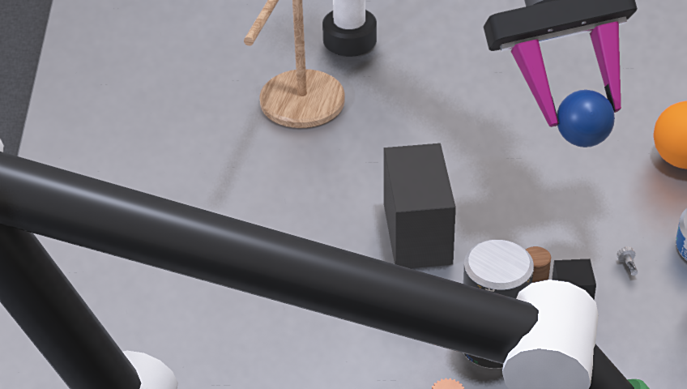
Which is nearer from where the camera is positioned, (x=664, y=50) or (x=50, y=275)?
(x=50, y=275)

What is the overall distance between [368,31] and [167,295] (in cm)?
47.4

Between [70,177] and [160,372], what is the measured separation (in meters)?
0.220

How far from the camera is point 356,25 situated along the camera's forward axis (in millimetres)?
1766

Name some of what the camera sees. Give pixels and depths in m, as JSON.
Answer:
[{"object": "box", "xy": [419, 206], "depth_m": 1.451}, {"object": "ball", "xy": [585, 118], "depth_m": 1.356}]

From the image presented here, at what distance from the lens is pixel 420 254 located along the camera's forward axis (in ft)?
4.888

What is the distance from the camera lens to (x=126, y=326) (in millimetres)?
1451

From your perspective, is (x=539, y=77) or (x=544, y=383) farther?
(x=539, y=77)

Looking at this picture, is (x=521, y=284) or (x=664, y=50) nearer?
(x=521, y=284)

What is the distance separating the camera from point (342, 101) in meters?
1.698

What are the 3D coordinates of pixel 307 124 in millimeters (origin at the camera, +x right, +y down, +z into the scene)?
(-43, -83, 1674)

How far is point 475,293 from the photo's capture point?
1.058 meters

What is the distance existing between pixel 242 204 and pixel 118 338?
0.230 m

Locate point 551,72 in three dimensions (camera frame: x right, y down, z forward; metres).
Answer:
(0.259, -0.152, 1.751)

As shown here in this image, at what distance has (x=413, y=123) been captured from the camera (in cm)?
168.3

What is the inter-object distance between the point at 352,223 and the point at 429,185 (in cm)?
12.3

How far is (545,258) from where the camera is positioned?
142.9 cm

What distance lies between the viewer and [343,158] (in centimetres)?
163.9
